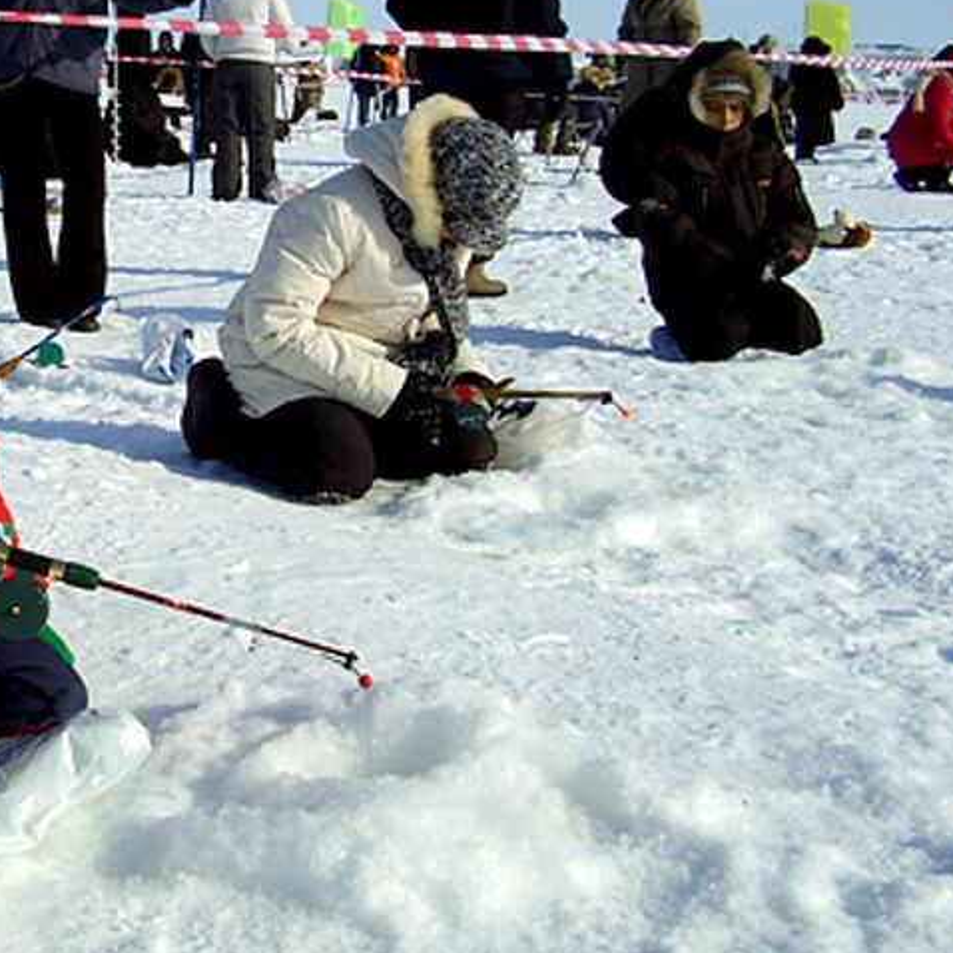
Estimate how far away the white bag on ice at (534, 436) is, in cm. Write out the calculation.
Edges: (494, 461), (588, 425)
True size ≈ 26.1 cm
Size in pixels = sqrt((588 - 494)^2 + (461 - 425)^2) = 101 px
Focal length ≈ 1540 px
Distance = focal length * true size / size in pixels = 1540 * 26.1 / 101 = 398.0 cm
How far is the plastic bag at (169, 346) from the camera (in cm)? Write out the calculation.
Edges: (168, 316), (168, 384)
True size ≈ 21.2 cm
Size in pixels = 384 - 316 = 68 px
Distance = focal length * true size / size in pixels = 1540 * 21.2 / 68 = 480.1 cm
